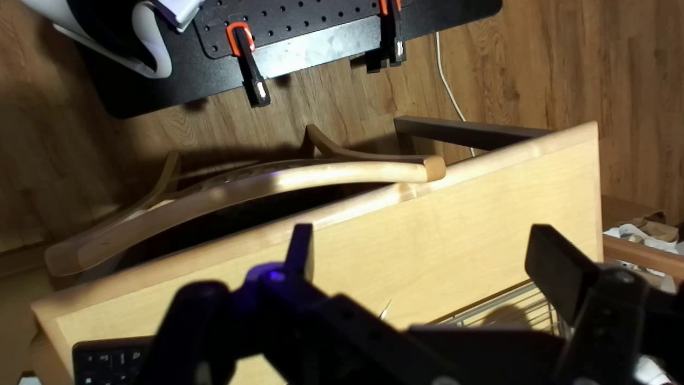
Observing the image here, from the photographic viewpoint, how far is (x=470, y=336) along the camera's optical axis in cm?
9.3

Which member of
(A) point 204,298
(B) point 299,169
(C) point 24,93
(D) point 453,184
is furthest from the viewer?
(C) point 24,93

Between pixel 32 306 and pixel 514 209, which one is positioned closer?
pixel 32 306

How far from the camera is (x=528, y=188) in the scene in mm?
678

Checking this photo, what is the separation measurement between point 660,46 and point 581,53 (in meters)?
0.41

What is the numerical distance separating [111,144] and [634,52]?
6.473ft

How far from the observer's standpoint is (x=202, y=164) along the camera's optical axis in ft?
3.98

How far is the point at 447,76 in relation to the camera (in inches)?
55.95

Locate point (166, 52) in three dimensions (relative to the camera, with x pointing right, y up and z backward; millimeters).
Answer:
(-215, 172, -488)

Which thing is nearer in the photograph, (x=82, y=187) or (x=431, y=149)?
(x=82, y=187)

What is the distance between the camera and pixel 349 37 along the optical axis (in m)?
0.56

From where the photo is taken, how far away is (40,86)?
3.462 ft

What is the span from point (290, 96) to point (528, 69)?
923 mm

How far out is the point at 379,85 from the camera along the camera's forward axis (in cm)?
133.5

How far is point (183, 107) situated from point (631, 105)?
1.79 metres

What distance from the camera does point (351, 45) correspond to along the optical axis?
1.859 ft

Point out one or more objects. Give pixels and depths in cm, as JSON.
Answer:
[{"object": "chair", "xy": [266, 180], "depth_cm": 44.3}]

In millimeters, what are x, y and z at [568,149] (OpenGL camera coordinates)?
(393, 75, -683)
